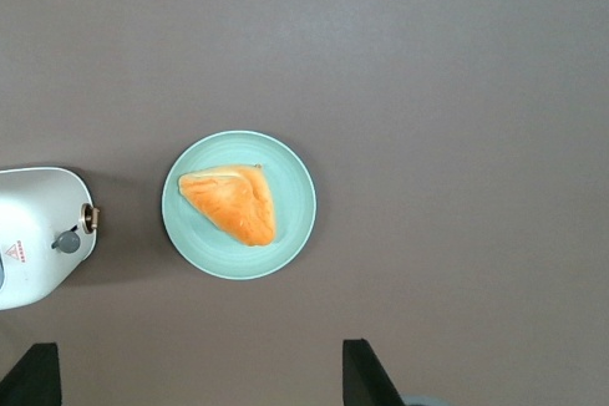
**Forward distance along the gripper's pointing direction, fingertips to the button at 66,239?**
Roughly 347 mm ahead of the tips.

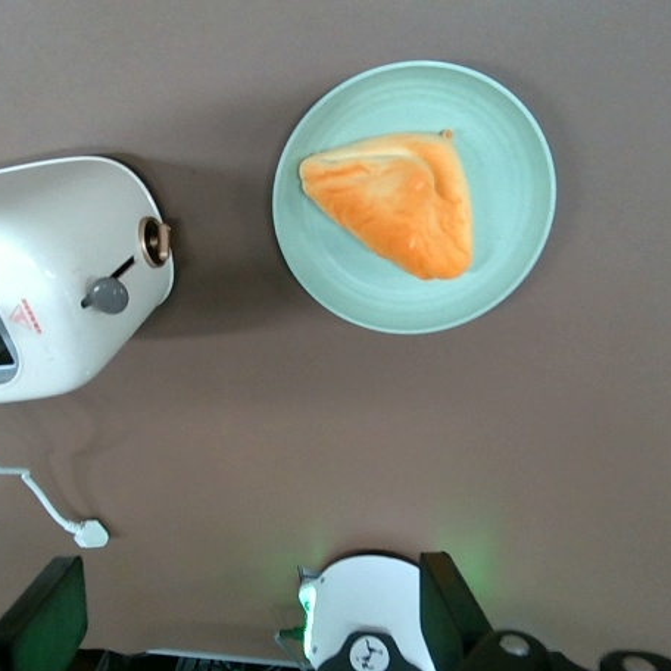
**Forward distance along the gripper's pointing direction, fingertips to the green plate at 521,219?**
Roughly 274 mm ahead of the tips.

